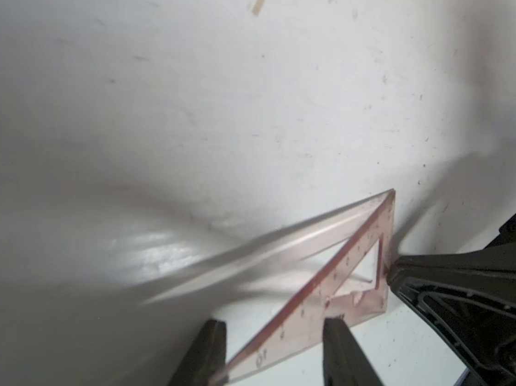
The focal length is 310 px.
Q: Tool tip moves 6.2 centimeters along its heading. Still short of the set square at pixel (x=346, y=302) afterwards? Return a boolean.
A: False
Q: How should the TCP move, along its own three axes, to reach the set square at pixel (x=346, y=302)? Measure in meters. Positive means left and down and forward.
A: [-0.033, 0.035, 0.039]
